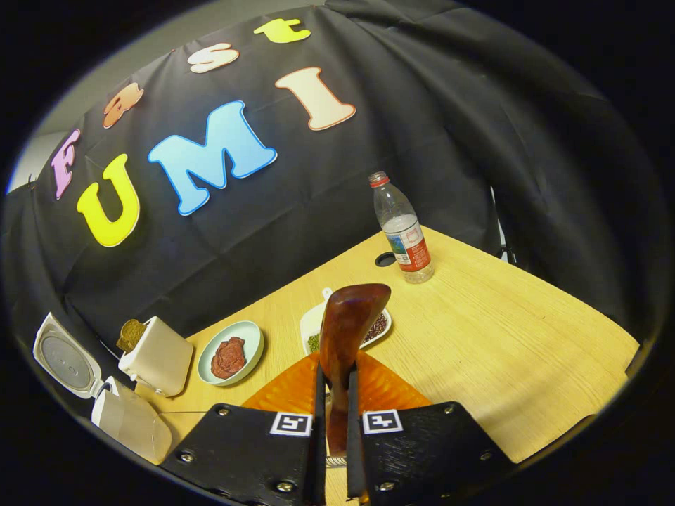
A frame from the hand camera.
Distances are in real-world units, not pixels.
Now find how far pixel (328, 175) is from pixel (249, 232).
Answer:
Approximately 12.7 in.
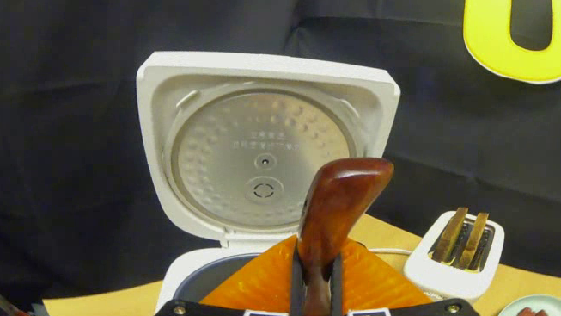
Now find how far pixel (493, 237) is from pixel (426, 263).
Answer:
Approximately 5.4 in.
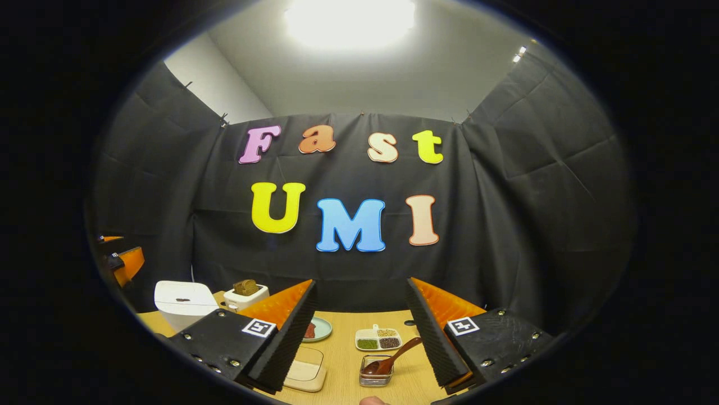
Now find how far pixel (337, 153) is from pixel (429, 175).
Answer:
Approximately 23.4 in.
